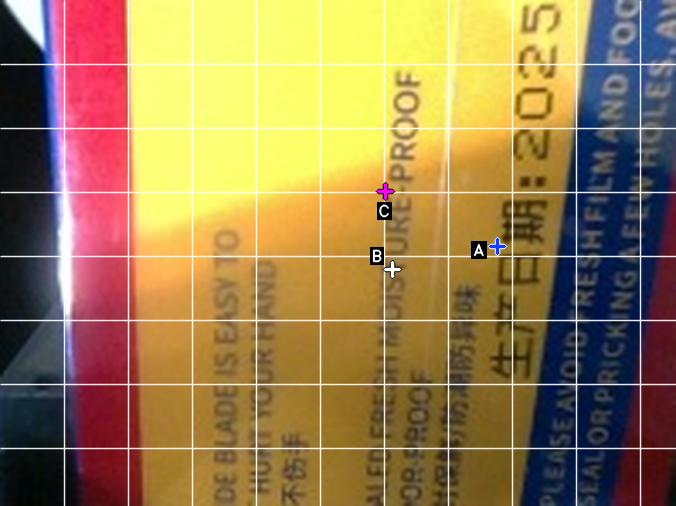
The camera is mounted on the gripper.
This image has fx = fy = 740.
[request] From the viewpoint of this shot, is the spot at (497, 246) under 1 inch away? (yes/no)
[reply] No.
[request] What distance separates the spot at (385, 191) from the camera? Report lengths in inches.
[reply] 2.5 inches.
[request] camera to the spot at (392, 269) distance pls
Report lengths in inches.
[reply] 2.6 inches.
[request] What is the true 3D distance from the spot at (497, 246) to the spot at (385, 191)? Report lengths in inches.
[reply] 0.4 inches.
